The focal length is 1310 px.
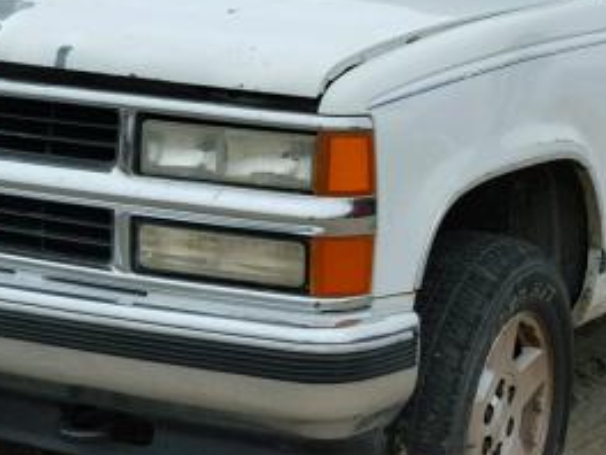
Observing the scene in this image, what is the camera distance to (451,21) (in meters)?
2.66

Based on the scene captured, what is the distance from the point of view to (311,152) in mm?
2333

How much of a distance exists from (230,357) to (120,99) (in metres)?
0.51

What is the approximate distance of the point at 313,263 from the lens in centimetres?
235

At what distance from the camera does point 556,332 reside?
3.05 meters

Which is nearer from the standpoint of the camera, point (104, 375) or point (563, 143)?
point (104, 375)

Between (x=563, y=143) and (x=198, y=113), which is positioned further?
(x=563, y=143)

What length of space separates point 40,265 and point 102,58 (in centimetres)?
42

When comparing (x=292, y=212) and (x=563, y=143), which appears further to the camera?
(x=563, y=143)

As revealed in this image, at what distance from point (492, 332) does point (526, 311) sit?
21cm

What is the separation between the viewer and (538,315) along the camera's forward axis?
298 cm

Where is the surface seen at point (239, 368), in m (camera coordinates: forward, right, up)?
(2.35, -0.11, -0.25)

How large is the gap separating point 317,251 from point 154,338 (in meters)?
0.34

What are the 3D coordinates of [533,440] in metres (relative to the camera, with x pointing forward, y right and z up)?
(3.11, 0.54, -0.49)

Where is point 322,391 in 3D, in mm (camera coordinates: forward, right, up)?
(2337, 34, -288)

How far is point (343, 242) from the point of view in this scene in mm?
2347

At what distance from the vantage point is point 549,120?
9.49 ft

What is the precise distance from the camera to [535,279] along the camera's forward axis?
289cm

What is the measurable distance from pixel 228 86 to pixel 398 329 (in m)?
0.55

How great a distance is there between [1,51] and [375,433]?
1025 millimetres

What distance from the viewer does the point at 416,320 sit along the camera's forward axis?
2493mm
